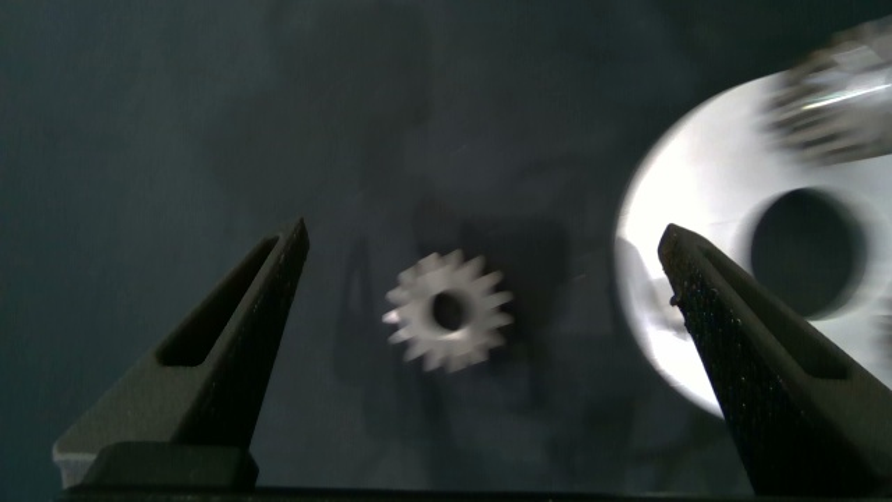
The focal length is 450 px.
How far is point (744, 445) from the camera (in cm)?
8.8
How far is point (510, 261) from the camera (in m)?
0.180
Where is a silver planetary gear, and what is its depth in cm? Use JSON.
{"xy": [443, 278], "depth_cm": 15.9}
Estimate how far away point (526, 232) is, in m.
0.179
